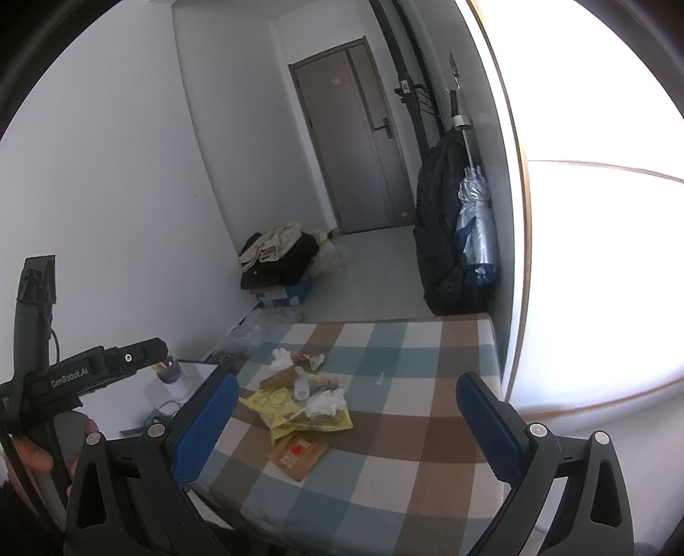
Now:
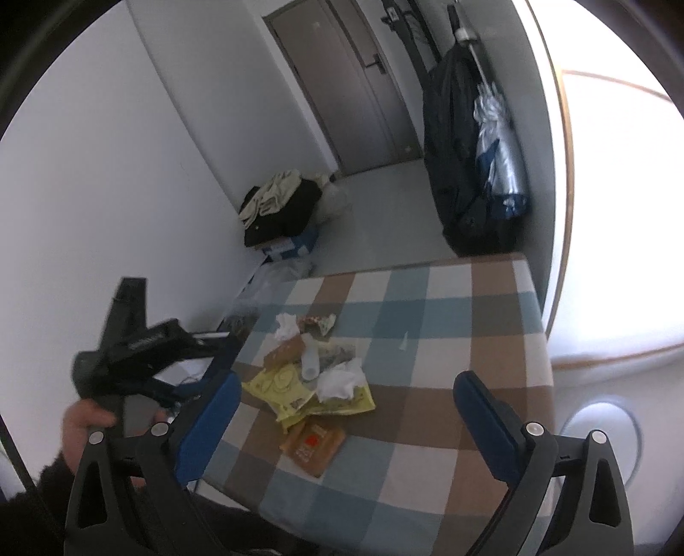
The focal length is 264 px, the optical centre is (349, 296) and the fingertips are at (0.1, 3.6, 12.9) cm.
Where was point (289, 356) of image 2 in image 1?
[284, 381]
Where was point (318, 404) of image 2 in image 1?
[306, 419]
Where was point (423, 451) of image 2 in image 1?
[391, 462]
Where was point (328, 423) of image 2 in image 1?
[312, 437]
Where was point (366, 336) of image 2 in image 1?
[349, 373]
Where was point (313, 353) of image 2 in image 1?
[304, 381]
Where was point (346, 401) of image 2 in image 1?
[330, 417]
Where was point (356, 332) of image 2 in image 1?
[341, 369]
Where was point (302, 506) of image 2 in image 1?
[283, 505]
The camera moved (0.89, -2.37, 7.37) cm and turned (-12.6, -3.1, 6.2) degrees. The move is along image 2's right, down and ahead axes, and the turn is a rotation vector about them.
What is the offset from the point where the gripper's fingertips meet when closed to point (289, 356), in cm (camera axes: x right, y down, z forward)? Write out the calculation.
Same point in image 1: (284, 381)
Lens distortion: too large to triangulate
Estimated depth ≈ 32.0 cm
Right of the camera ≈ -7.5 cm
Down from the camera ≈ 7.5 cm
Offset = (right, down, depth) − fingertips = (-7.5, 7.5, 32.0) − (0.1, 3.6, 12.9) = (-7.6, 3.9, 19.1) cm
If I closed now, would that point be between the fingertips? no
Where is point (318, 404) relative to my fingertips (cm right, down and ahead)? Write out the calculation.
Same point in image 1: (306, 419)
Lens distortion: too large to triangulate
Estimated depth ≈ 26.0 cm
Right of the camera ≈ -3.2 cm
Down from the camera ≈ 11.4 cm
Offset = (right, down, depth) − fingertips = (-3.2, 11.4, 26.0) − (0.1, 3.6, 12.9) = (-3.3, 7.8, 13.1) cm
If I closed now, would that point be between the fingertips? no
